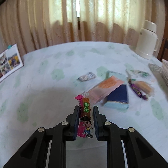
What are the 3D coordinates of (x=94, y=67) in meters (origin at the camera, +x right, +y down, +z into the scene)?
(0.034, -0.055, 0.270)

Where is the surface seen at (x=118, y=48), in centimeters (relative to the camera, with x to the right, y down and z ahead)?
(21.1, -22.3, 41.8)

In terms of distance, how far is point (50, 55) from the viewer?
14.45 inches

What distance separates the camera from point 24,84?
231mm

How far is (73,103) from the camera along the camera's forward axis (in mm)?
176

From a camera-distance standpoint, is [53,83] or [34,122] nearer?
[34,122]

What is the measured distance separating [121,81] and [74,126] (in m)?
0.160

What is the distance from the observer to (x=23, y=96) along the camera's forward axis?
19.1cm

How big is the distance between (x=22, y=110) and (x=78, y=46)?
390 millimetres

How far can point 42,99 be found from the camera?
184 millimetres

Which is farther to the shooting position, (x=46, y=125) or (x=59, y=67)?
(x=59, y=67)

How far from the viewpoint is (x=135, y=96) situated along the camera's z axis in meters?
0.179

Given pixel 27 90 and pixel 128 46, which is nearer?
pixel 27 90

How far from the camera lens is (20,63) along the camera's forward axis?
31.6 centimetres

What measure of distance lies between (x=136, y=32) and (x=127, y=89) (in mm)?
1059

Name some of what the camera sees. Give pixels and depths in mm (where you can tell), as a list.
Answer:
- pink cracker bag [105,87]: 176 mm
- small silver wrapper [86,77]: 226 mm
- purple bar [138,91]: 181 mm
- dark blue packet [117,99]: 159 mm
- round table [35,90]: 207 mm
- photo card [2,66]

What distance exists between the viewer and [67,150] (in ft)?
0.339

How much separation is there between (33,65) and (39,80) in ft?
0.483
